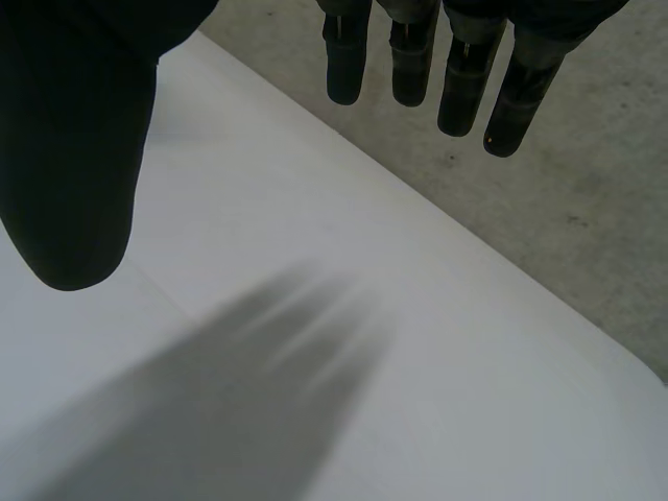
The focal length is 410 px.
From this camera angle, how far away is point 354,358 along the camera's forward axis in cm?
26.3

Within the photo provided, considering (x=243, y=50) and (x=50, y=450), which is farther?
(x=243, y=50)

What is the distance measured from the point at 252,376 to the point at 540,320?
417 mm

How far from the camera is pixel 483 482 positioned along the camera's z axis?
0.240 meters

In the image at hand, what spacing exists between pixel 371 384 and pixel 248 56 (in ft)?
2.307

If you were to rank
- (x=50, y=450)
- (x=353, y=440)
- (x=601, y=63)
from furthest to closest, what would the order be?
(x=601, y=63), (x=353, y=440), (x=50, y=450)

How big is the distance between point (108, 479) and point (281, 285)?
15.4 centimetres

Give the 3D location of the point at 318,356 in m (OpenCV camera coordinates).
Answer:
(-0.007, 0.066, 0.247)

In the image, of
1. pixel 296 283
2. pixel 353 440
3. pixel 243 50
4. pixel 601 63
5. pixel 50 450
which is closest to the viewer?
pixel 50 450

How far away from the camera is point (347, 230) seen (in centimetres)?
40.4

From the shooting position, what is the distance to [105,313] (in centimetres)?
19.8

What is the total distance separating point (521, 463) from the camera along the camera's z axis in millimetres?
269

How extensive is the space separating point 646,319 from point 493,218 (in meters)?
0.261

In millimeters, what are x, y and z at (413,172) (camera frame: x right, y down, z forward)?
(140, -125, 690)

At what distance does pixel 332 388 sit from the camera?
23.3 centimetres

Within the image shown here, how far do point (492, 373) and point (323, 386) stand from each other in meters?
0.175

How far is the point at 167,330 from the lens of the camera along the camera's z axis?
8.21 inches

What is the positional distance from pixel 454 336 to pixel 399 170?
0.403m

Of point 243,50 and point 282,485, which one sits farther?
point 243,50

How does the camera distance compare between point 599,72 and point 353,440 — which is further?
point 599,72

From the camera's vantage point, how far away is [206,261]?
0.264 m

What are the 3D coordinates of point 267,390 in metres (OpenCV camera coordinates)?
(-0.032, 0.073, 0.209)

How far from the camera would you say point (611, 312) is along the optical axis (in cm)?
61.5
